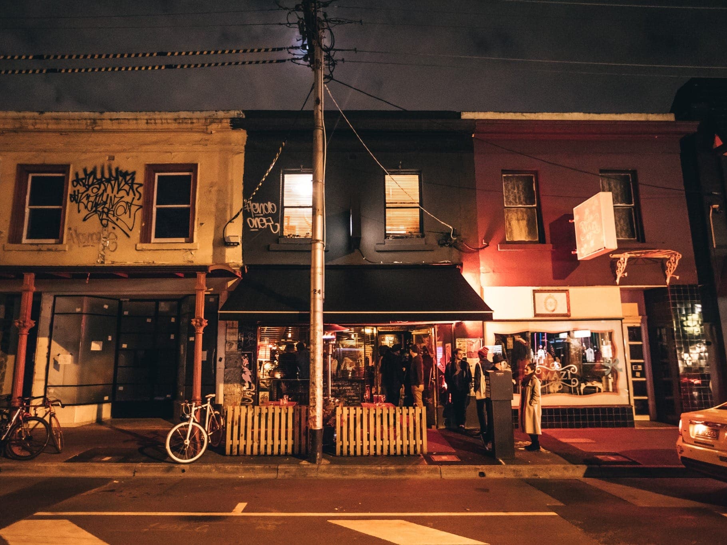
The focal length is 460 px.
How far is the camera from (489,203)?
40.0 feet

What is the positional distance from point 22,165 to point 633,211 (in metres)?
16.3

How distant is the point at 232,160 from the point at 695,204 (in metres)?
12.4

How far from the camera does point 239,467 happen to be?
25.4ft

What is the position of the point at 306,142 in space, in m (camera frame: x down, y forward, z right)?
(-3.45, 12.11, -1.51)

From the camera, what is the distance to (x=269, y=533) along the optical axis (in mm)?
5013

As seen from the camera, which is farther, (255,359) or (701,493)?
(255,359)

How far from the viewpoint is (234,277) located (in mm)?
11061

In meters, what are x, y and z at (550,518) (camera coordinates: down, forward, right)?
(2.99, 5.61, 2.26)

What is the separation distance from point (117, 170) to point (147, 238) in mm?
2021

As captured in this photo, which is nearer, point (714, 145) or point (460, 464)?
point (460, 464)

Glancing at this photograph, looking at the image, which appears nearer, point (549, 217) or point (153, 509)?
point (153, 509)

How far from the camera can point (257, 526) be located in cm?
523

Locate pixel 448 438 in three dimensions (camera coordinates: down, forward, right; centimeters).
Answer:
(362, 999, 184)

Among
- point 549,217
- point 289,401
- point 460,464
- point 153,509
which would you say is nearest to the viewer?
point 153,509

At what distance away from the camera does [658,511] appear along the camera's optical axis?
588 cm

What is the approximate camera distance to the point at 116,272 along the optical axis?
9.70 m

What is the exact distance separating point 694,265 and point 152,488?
13.4 metres

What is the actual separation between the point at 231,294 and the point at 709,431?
9.10 meters

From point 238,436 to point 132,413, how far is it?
5.65 metres

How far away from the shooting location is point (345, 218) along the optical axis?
1184 centimetres

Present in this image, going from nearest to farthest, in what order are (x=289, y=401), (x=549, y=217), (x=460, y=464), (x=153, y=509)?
(x=153, y=509), (x=460, y=464), (x=289, y=401), (x=549, y=217)

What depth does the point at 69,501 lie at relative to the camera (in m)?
6.10
